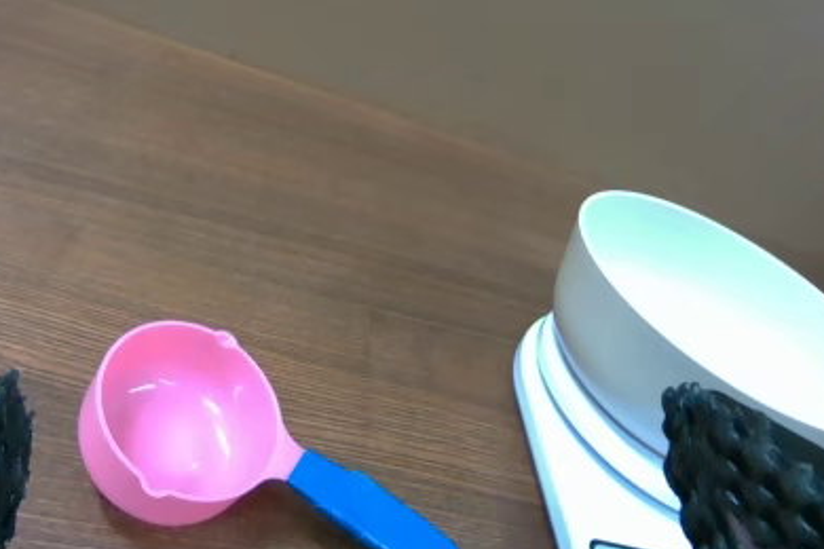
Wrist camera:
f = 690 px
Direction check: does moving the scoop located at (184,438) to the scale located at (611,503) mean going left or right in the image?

right

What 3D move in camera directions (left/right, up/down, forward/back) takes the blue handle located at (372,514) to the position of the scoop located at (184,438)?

2.9 inches to the left, 1.0 inches up, 0.4 inches forward

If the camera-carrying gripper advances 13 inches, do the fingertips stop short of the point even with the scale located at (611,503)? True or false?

false

